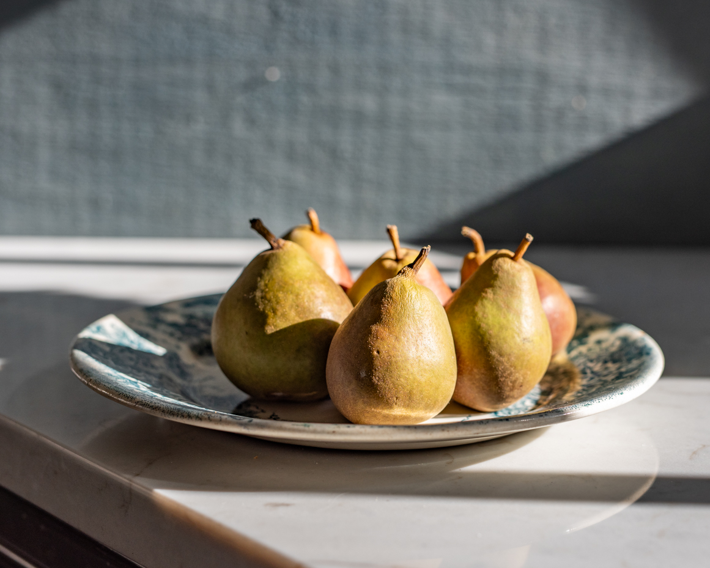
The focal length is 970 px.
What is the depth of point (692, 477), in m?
0.41
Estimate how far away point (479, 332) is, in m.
0.45
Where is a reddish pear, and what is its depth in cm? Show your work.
Position in the image: (321, 249)
Edges: (303, 225), (351, 287)
Span in pixels = √((351 - 303)² + (287 - 225)²) = 78 px
Physical span ≈ 4.5 cm
Distance from the camera = focal length × physical span / span in pixels = 970 × 4.5 / 78 = 56.0 cm
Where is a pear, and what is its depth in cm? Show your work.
Position in the image: (278, 324)
Edges: (269, 397), (288, 241)
Span in pixels = √((288 - 269)² + (397 - 241)²) = 157 px
Physical span ≈ 7.5 cm
Distance from the camera = focal length × physical span / span in pixels = 970 × 7.5 / 157 = 46.3 cm
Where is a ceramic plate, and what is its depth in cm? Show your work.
Position in the image: (207, 397)
Edges: (75, 371), (642, 392)
Span in pixels = √((642 - 75)² + (392 - 371)²) = 567 px
Physical span ≈ 27.5 cm
Distance from the camera = focal length × physical span / span in pixels = 970 × 27.5 / 567 = 47.0 cm
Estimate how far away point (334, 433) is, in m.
0.38
